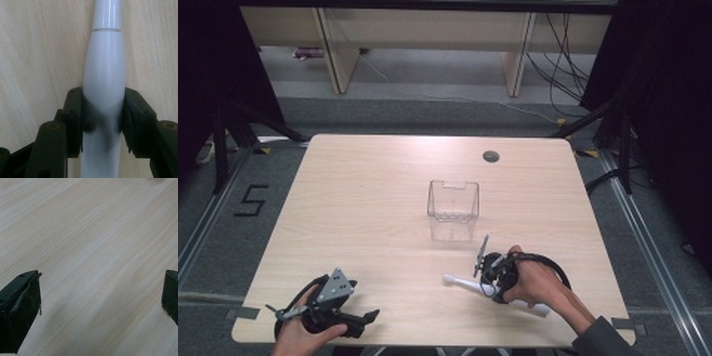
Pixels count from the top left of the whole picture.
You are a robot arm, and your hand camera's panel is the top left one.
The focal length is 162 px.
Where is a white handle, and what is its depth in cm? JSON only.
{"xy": [104, 74], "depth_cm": 7.9}
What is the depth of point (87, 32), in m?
0.098
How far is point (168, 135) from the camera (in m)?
0.064
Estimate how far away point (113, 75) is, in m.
0.079
